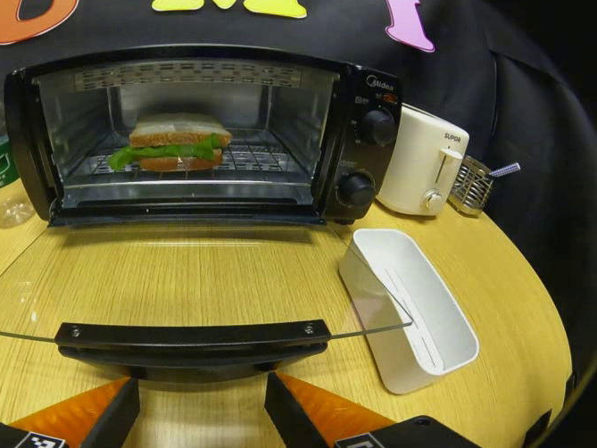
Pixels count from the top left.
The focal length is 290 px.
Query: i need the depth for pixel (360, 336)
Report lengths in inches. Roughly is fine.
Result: 8 inches
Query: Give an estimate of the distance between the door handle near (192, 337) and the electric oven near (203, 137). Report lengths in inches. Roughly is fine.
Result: 8 inches
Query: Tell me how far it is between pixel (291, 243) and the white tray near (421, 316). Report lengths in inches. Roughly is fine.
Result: 6 inches
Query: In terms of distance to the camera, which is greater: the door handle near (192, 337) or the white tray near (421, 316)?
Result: the white tray
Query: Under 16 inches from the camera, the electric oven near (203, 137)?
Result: yes
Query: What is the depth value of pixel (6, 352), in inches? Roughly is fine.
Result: 4 inches
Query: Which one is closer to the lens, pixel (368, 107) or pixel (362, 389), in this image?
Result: pixel (362, 389)
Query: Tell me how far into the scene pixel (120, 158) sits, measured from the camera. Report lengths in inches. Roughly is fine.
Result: 9 inches
